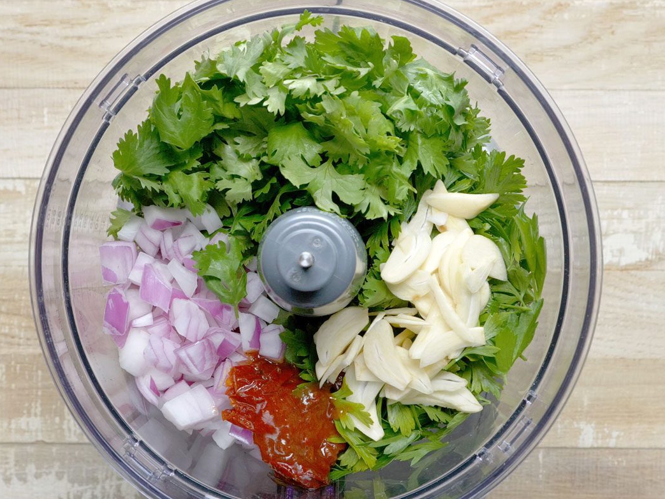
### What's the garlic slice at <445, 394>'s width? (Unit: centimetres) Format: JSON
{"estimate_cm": 1.1}

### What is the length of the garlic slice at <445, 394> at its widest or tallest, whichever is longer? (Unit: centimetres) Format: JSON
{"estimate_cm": 2.9}

